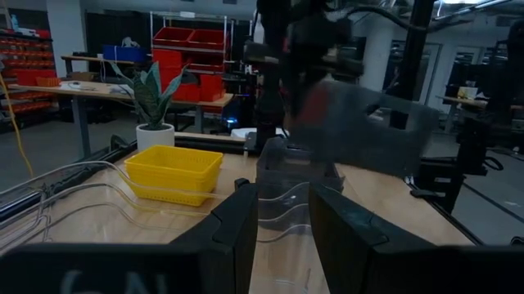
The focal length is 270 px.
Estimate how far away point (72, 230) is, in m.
0.39
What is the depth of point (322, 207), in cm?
8.8
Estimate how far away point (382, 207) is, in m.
0.55
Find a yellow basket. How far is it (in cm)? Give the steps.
Location: (169, 171)
Opposite edges: (125, 168), (216, 180)
Size in the image = √((216 - 125)² + (180 - 168)²) = 92 px
True size ≈ 16.8 cm
Distance = focal length · true size / size in the image = 270 · 16.8 / 92 = 49.3 cm
